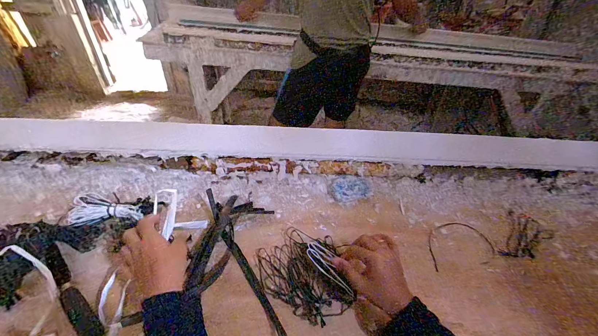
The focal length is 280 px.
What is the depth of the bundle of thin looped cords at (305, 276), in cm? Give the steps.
Opposite edges: (283, 232), (342, 314)
Actual size ≈ 17.0 cm
Size in pixels = √((342 − 283)² + (314 − 232)²) = 101 px
Depth = focal length × actual size / size in pixels = 280 × 17.0 / 101 = 47.1 cm
